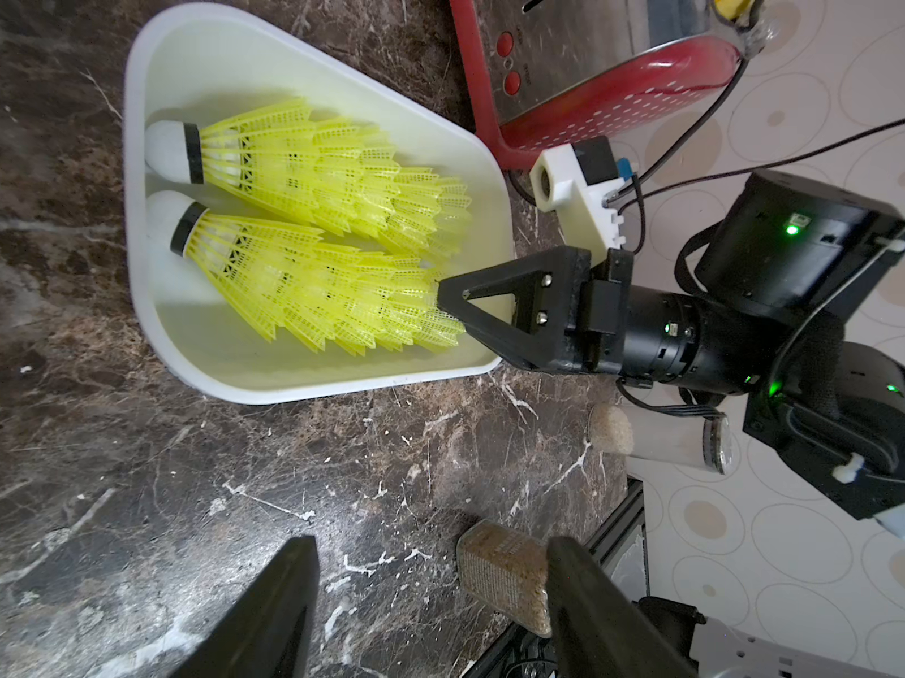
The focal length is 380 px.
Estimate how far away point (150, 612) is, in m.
0.189
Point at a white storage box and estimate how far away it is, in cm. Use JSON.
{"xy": [211, 64], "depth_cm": 17.7}
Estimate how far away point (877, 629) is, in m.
0.499
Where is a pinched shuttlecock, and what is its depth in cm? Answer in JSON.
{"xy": [354, 298], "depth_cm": 22.3}
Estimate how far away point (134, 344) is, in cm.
18.9
